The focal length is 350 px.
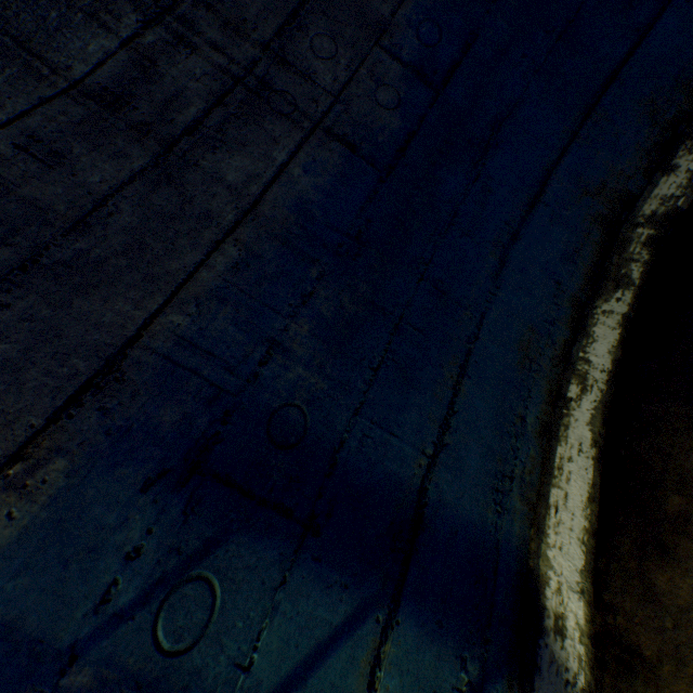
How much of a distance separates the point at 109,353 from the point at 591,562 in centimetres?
161

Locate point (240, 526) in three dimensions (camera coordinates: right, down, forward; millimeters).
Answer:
(-267, 455, 875)

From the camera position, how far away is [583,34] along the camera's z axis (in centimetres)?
158

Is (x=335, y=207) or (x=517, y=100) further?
(x=517, y=100)

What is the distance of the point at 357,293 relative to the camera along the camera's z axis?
1.29m

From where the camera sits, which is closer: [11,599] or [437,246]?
[11,599]

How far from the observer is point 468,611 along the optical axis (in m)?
1.01

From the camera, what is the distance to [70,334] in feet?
2.97

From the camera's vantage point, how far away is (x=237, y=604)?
806 mm

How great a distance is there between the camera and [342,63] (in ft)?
4.77

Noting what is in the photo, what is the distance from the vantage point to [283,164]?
1.32 m

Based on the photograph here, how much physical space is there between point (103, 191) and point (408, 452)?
1.27 m

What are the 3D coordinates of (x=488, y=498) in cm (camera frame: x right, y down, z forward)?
(49, 52, 119)

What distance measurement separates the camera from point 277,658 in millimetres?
793

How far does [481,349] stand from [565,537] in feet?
2.32

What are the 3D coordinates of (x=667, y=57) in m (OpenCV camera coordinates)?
(1.48, -1.33, 1.60)

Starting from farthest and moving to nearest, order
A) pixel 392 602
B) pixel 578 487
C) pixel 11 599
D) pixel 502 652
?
pixel 578 487, pixel 502 652, pixel 392 602, pixel 11 599

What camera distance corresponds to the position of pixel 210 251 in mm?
1134

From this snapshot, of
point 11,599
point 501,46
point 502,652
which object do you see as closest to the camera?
point 11,599

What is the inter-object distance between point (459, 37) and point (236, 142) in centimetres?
113

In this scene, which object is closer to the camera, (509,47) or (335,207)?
(335,207)

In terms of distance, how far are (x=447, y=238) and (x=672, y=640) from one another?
1404 millimetres

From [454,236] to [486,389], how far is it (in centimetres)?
66
